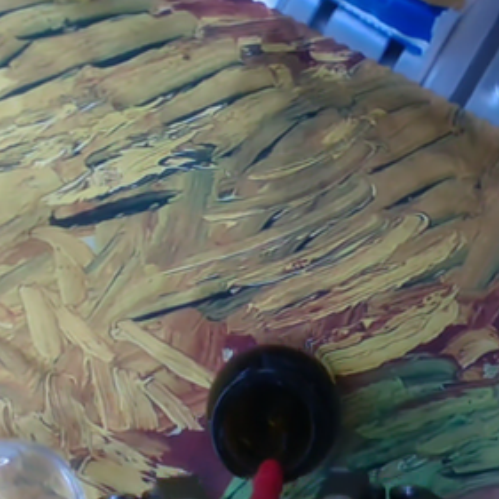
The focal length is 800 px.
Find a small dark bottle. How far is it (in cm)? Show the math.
Position in the image: (274, 418)
Endpoints: (206, 409), (338, 415)
Apparent size = sqrt((338 - 206)^2 + (415 - 409)^2) = 132 px
Physical size: about 5.2 cm
Distance from the camera = focal length * physical size / apparent size = 800 * 5.2 / 132 = 31.5 cm
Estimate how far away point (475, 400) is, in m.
0.39
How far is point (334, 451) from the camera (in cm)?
39.0
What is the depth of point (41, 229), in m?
0.40
